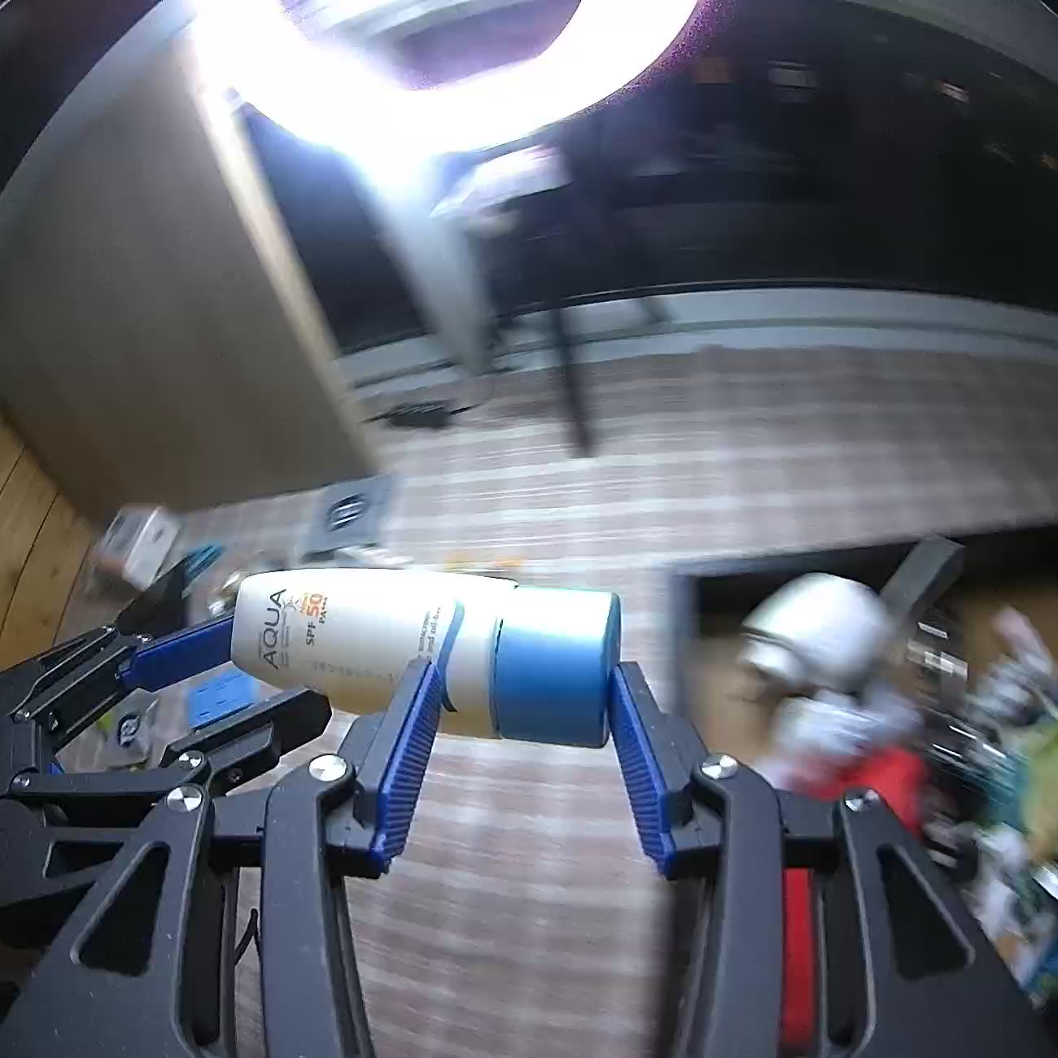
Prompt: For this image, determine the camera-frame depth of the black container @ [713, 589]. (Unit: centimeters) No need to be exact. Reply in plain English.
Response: Measured from the camera, the black container @ [713, 589] is 24 cm away.

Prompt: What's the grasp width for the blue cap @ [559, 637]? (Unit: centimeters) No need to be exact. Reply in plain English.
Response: The blue cap @ [559, 637] measures 3 cm across.

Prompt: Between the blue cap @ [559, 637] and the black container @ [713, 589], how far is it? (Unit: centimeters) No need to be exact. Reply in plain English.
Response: A string stretched from the black container @ [713, 589] to the blue cap @ [559, 637] would measure 15 cm.

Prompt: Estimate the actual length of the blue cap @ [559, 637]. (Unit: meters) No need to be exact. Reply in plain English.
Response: At its longest, the blue cap @ [559, 637] measures roughly 0.04 m.

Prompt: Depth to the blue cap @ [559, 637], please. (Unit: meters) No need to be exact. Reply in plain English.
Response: The blue cap @ [559, 637] lies at roughly 0.11 m from the camera.

